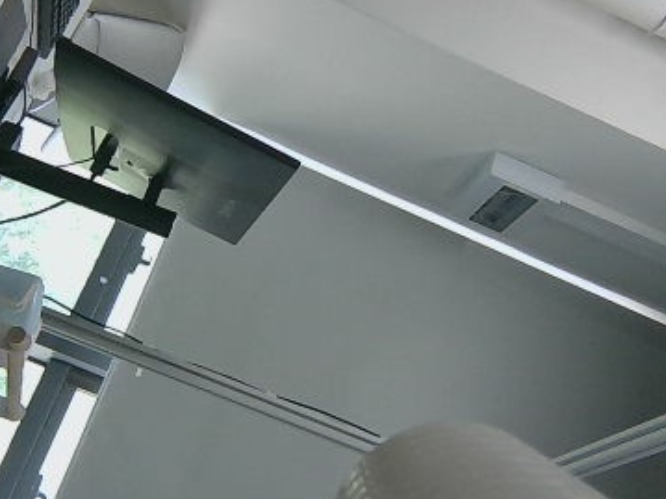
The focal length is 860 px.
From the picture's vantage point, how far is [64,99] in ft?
3.635

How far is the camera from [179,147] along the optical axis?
108.4cm

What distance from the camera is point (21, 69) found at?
1165 mm

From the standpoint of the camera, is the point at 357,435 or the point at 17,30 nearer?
the point at 17,30

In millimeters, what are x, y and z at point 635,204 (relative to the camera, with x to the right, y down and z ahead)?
(938, -139, 2749)

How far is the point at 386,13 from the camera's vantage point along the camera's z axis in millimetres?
2367

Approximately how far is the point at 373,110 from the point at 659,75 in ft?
2.748

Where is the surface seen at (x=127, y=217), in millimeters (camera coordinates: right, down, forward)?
(-294, -45, 1215)

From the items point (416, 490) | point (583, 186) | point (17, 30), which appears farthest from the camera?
point (583, 186)

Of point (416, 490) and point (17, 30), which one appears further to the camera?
point (17, 30)

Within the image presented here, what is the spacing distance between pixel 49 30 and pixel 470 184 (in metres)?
1.731

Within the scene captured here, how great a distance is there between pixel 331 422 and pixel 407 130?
4.873 ft

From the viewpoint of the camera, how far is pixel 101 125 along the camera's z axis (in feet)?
3.709

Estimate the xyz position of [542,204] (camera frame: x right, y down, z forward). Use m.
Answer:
(0.653, -0.140, 2.745)

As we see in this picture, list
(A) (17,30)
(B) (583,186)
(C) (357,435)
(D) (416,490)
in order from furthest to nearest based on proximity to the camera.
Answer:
(B) (583,186), (C) (357,435), (A) (17,30), (D) (416,490)

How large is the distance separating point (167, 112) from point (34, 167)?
0.283 m

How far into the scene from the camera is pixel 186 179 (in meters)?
1.186

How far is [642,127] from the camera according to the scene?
2.500 metres

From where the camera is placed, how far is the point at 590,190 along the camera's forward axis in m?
2.743

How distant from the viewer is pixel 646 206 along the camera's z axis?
2745mm

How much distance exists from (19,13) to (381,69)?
1607 millimetres

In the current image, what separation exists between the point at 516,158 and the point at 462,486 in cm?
253.8
